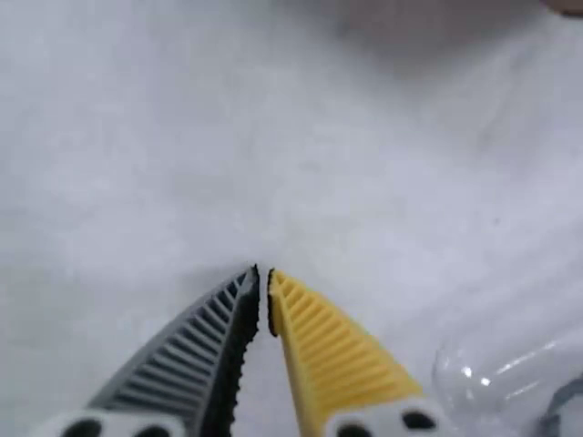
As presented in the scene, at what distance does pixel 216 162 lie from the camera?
5.27 inches

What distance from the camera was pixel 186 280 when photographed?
0.151 metres

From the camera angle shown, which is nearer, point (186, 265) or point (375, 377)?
point (375, 377)

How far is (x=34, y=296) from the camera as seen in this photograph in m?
0.146

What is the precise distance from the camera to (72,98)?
12.2cm

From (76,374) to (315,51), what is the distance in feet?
0.487

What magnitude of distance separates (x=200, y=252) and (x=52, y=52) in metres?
0.075

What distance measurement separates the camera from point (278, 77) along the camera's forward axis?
12.4cm

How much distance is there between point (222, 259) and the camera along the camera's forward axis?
5.86 inches

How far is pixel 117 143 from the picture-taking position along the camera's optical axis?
128mm

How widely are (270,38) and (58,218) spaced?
0.089 metres

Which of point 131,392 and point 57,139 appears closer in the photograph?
point 131,392

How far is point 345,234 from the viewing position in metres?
0.152

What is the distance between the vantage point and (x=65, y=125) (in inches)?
4.90

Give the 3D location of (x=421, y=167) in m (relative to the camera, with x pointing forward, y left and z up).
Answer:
(0.144, -0.046, 0.019)

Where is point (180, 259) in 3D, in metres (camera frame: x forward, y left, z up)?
(0.147, 0.039, -0.014)

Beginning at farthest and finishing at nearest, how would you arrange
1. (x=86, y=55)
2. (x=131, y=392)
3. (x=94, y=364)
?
(x=94, y=364) → (x=86, y=55) → (x=131, y=392)

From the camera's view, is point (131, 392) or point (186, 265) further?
point (186, 265)

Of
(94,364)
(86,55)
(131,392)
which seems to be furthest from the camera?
(94,364)

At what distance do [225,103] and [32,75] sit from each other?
55mm

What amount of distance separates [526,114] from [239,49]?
3.88 inches

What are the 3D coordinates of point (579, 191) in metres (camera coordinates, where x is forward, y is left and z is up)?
(0.151, -0.106, 0.011)

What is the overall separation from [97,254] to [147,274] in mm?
18
